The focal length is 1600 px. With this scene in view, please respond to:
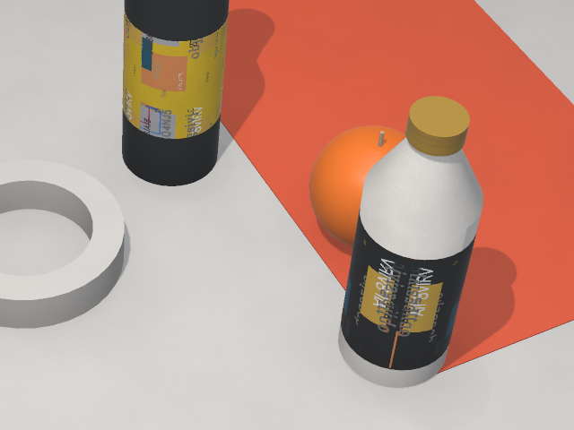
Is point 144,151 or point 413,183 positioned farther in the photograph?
point 144,151

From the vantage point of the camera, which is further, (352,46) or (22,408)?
(352,46)

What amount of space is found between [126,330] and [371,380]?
140mm

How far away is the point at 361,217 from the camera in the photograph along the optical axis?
0.826 metres

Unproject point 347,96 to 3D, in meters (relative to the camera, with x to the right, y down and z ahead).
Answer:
(0.040, -0.078, 1.055)

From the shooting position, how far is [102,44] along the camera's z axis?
42.21 inches

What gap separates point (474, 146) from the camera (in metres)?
1.031

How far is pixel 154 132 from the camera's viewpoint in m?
0.952

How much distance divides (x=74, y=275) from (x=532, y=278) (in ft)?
0.891

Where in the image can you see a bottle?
[412,250]

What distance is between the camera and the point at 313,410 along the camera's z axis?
87.1 centimetres

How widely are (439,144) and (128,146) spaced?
26.3 cm

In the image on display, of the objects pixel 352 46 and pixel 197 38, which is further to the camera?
pixel 352 46

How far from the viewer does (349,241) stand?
36.66 inches

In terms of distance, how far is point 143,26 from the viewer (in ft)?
2.955

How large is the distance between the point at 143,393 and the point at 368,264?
14.4 cm

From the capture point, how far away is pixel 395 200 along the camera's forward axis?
0.800 meters

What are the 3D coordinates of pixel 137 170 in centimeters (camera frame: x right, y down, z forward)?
(-9.2, -2.7, 98.3)
